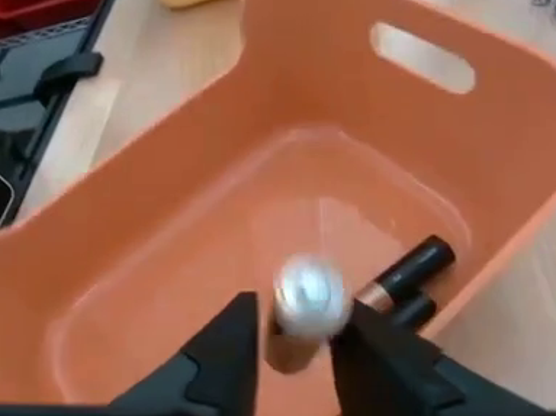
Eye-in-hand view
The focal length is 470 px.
What's the distance from my viewpoint to the battery @ (308, 296)?

8.2 centimeters

Is point (508, 115) more remote from the camera than point (280, 171)? True or false?

false

Does the gap between the lens and point (31, 13) exceed 300 centimeters? True or false?

false

